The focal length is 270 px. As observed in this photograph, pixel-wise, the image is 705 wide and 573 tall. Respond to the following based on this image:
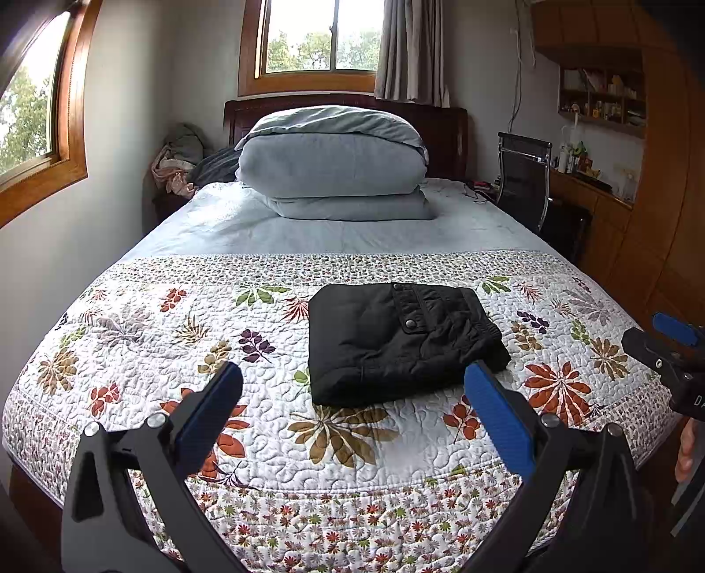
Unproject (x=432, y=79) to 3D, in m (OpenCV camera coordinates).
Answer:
(0.561, -1.505, 1.446)

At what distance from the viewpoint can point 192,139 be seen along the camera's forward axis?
4.881 feet

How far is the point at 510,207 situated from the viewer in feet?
4.842

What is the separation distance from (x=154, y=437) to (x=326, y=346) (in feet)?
1.044

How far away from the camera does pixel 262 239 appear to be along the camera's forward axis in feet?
2.783

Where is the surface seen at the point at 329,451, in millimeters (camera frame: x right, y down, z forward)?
(-32, 203, 297)

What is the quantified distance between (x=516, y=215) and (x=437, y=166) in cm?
70.6

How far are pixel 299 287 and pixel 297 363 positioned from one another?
0.242 meters

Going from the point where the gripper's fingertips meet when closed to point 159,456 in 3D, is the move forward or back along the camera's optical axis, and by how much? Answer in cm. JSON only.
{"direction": "back", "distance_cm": 8.2}

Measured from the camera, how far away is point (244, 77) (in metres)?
1.406

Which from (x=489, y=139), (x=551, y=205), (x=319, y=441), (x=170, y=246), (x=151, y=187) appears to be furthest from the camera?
(x=489, y=139)

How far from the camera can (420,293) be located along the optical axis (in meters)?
0.471

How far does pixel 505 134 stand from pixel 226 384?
1793 mm

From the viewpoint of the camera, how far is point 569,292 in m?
0.608

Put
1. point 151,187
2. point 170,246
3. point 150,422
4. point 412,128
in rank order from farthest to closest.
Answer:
point 151,187 → point 412,128 → point 170,246 → point 150,422

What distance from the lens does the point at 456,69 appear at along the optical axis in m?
1.478

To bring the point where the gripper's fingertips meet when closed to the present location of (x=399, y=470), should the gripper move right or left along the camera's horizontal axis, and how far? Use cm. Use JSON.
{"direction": "right", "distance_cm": 5.6}

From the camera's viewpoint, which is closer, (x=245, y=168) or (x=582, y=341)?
(x=582, y=341)

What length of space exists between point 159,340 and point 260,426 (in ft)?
0.936

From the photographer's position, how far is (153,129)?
1.265m

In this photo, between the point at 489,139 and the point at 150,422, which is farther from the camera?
the point at 489,139

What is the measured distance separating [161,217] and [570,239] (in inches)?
108.85

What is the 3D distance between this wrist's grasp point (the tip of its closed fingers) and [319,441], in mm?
244

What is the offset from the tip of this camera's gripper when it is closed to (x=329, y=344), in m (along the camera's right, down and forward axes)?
(-0.034, 0.041, 0.241)

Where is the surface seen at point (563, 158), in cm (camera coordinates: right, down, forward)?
(172.7, -108.9, 153.2)

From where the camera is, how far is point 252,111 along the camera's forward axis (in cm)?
150.8
